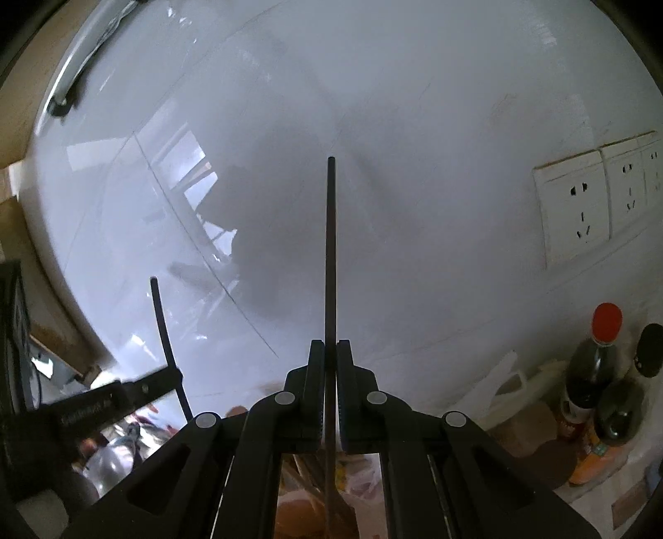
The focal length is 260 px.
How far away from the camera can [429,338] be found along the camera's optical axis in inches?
7.72

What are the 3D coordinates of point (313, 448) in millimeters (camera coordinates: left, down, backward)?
(5, 50, -65)

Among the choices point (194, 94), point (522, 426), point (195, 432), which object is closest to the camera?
point (195, 432)

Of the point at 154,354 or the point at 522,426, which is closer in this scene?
the point at 522,426

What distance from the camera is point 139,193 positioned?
0.169 metres

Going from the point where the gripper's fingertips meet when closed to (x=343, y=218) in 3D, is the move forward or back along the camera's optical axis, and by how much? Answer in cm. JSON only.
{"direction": "forward", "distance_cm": 3.2}

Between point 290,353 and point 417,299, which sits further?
point 290,353

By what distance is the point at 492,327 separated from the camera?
0.597 ft

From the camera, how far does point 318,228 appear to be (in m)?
0.167

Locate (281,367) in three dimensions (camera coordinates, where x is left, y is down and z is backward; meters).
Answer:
(0.048, 0.083, -0.239)

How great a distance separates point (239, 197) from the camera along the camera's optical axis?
16.3 centimetres

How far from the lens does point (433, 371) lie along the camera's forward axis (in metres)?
0.213

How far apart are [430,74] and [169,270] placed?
25.9 cm

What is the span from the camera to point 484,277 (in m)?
0.164

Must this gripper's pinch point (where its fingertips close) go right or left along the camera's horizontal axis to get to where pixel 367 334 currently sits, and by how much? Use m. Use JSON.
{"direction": "right", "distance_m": 0.028}

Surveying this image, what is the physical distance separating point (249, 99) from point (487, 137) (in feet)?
0.503

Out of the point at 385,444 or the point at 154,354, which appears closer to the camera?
the point at 385,444

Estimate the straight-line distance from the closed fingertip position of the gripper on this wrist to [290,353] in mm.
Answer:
109

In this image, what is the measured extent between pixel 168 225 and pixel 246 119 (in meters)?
0.111

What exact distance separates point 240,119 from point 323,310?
0.153 metres

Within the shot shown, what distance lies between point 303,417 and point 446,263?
0.454 feet

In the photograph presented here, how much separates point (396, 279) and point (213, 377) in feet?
0.793

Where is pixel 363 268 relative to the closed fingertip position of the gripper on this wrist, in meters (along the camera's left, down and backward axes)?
(-0.021, -0.047, -0.047)

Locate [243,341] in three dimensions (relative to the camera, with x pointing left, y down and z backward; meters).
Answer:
(0.083, 0.056, -0.230)

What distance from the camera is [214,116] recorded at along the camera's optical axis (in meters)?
0.135

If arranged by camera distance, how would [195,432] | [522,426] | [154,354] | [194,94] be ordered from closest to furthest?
[195,432]
[194,94]
[522,426]
[154,354]

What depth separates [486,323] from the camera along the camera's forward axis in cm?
18.1
